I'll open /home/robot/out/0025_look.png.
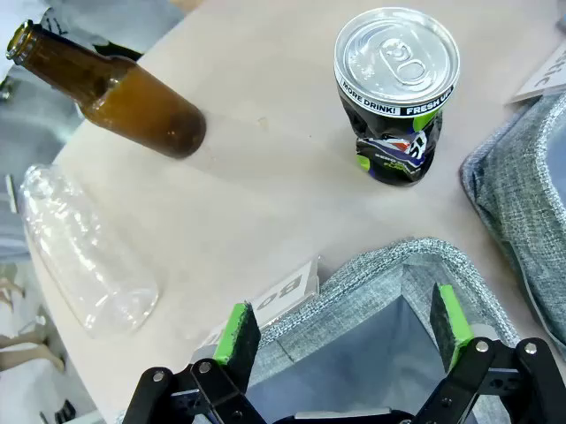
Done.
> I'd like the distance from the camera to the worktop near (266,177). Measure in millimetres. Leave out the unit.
267
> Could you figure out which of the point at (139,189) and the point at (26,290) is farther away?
point at (26,290)
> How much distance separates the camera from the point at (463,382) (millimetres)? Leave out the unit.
69
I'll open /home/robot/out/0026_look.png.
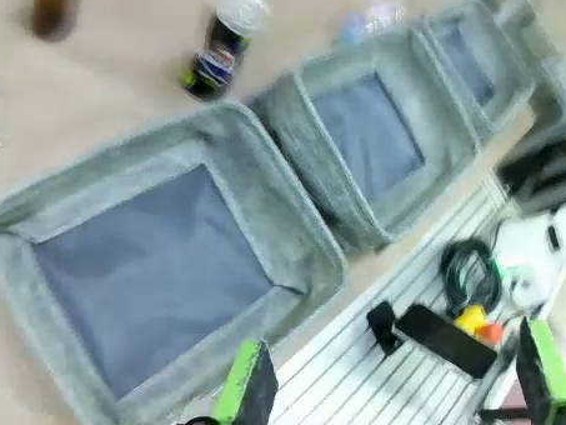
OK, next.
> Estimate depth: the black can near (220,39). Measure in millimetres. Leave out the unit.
422
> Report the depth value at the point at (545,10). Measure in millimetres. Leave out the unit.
1513
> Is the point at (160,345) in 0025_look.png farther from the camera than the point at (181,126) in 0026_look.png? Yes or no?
No
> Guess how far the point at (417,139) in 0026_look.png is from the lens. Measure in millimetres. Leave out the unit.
664
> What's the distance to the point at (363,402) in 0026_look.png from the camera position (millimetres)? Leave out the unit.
666
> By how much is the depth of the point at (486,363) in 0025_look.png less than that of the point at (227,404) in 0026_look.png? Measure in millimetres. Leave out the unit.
36
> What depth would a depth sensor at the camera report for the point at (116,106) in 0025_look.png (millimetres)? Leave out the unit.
200
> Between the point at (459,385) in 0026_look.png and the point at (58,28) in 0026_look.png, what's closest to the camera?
point at (58,28) in 0026_look.png
